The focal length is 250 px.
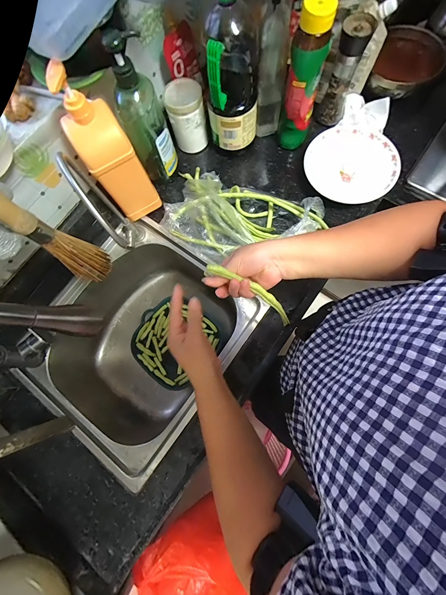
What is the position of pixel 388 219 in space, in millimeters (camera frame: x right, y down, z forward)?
(202, -95, 304)

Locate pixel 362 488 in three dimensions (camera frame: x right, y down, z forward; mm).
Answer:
(92, 126, 165)

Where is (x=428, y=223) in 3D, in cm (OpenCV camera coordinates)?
(23.6, -8.4, 28.6)

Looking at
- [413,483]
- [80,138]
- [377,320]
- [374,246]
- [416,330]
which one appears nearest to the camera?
[413,483]

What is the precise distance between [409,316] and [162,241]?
514 millimetres

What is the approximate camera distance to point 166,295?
770 millimetres

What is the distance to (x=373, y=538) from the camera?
0.484 feet

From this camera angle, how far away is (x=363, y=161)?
57.4cm

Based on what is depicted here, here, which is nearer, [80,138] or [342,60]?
[80,138]

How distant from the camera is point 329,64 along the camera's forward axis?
1.856ft

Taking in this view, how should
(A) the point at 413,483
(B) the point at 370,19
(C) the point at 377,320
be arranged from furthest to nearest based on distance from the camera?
(B) the point at 370,19 > (C) the point at 377,320 > (A) the point at 413,483

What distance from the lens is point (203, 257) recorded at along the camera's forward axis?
1.844 feet

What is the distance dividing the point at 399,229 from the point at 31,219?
44.5cm

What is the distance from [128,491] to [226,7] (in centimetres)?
84.5

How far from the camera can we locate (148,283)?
78.5 centimetres

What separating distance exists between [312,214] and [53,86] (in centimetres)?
48.8

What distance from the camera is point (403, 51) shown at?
2.035 ft

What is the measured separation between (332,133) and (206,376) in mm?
615

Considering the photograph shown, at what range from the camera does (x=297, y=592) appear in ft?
0.579

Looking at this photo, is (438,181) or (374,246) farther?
(438,181)

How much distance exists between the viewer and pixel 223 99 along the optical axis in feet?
1.639

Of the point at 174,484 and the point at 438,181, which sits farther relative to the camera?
the point at 438,181

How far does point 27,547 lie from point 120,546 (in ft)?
0.507
